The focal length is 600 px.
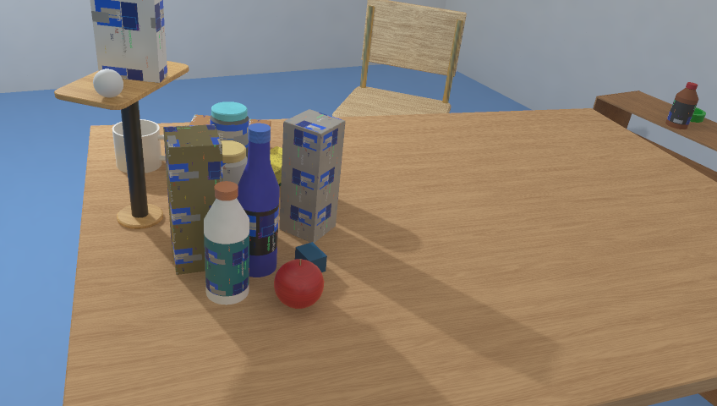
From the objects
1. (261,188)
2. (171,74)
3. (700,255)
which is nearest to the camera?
(261,188)

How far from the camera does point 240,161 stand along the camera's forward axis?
95.7 centimetres

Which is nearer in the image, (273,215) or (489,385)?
(489,385)

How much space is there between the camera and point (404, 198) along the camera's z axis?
3.799 feet

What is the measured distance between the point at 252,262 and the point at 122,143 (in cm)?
40.8

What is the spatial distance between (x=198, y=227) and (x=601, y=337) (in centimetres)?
60.0

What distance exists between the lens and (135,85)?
861 mm

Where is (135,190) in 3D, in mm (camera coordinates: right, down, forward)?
(-360, -20, 967)

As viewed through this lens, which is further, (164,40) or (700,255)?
(700,255)

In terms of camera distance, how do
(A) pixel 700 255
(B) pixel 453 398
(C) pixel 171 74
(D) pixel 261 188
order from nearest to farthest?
(B) pixel 453 398 < (D) pixel 261 188 < (C) pixel 171 74 < (A) pixel 700 255

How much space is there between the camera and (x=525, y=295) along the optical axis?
0.928 meters

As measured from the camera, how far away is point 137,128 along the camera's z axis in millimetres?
920

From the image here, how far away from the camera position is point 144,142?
43.78 inches

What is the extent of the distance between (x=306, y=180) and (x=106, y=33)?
1.169ft

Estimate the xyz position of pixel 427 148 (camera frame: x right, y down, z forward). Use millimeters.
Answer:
(158, -125, 1373)

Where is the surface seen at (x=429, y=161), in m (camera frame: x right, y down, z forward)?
(0.155, -0.092, 1.315)

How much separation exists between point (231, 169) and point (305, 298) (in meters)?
0.260

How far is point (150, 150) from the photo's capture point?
3.706 ft

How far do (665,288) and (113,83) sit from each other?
0.899m

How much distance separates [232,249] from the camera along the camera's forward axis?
79.7 cm

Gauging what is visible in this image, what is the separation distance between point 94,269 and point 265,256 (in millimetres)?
252

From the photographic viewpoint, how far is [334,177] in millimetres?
979

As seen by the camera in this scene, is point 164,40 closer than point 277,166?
Yes
